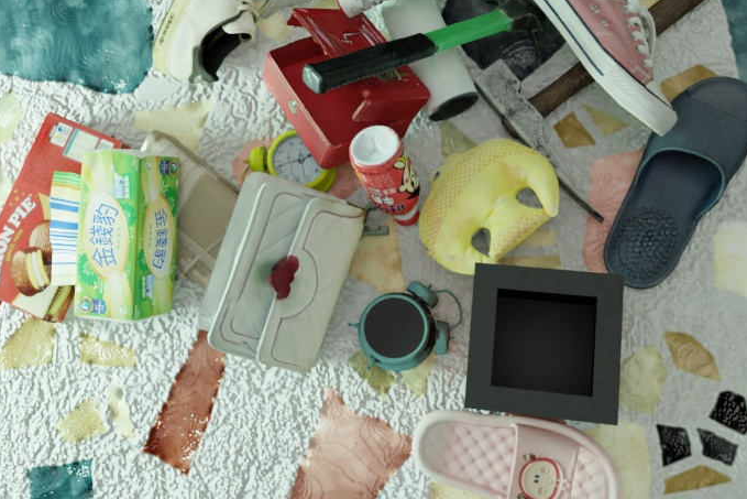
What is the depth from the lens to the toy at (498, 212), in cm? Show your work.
Edge pixels: (427, 253), (546, 158)
True span parallel to the image plane ≈ 17.0 cm
Span in pixels = √((546 − 427)² + (253 − 158)²) = 152 px
Focal length ≈ 1010 px
Distance from the camera = focal length × true span / span in pixels = 1010 × 17.0 / 152 = 113.0 cm
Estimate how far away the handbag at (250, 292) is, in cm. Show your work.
Edge pixels: (308, 188), (246, 359)
True span parallel to the image plane ≈ 20.3 cm
Span in pixels = √((308 − 246)² + (359 − 188)²) = 182 px
Distance from the camera = focal length × true span / span in pixels = 1010 × 20.3 / 182 = 112.7 cm
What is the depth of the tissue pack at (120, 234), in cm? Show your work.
Edge pixels: (129, 149), (123, 320)
True span parallel to the image plane ≈ 19.7 cm
Span in pixels = √((129 − 123)² + (320 − 149)²) = 171 px
Distance from the camera = focal length × true span / span in pixels = 1010 × 19.7 / 171 = 116.4 cm
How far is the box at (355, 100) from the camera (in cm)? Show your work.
Edge pixels: (314, 8), (402, 136)
True span parallel to the image plane ≈ 18.0 cm
Span in pixels = √((402 − 314)² + (136 − 8)²) = 155 px
Distance from the camera = focal length × true span / span in pixels = 1010 × 18.0 / 155 = 117.3 cm
